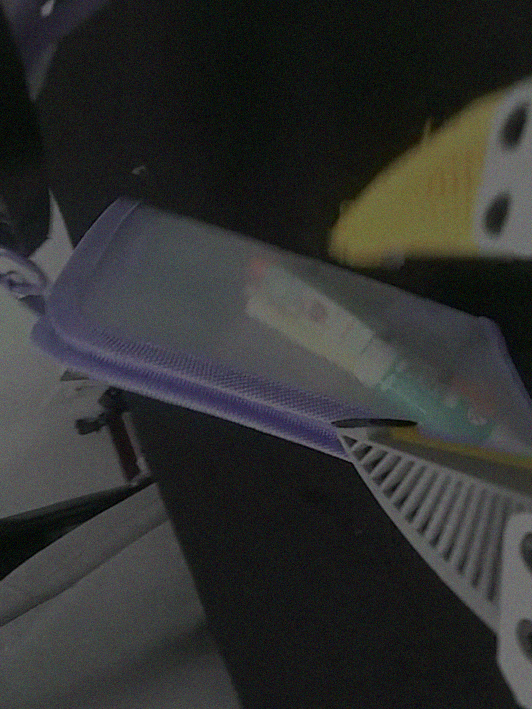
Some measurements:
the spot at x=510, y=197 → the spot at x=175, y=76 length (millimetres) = 457
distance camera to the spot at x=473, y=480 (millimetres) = 86
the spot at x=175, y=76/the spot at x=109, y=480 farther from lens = spot at x=109, y=480
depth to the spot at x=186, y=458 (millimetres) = 445
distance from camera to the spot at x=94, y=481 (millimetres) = 1628
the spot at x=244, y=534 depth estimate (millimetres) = 402
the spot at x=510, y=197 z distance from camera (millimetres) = 72
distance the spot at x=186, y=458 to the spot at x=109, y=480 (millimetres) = 1320
